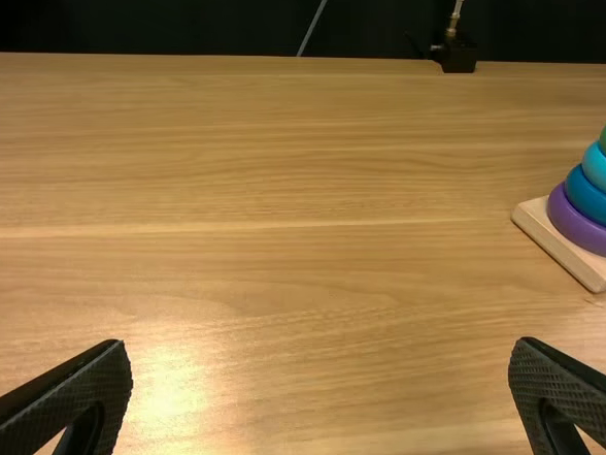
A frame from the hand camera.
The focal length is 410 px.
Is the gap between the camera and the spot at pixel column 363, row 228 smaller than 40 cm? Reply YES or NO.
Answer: YES
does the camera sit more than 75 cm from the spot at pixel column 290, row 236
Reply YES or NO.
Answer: NO
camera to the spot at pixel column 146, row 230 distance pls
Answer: 30.4 cm
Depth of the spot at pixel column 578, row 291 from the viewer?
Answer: 27.4 cm
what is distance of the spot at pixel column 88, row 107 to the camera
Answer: 44.1 cm
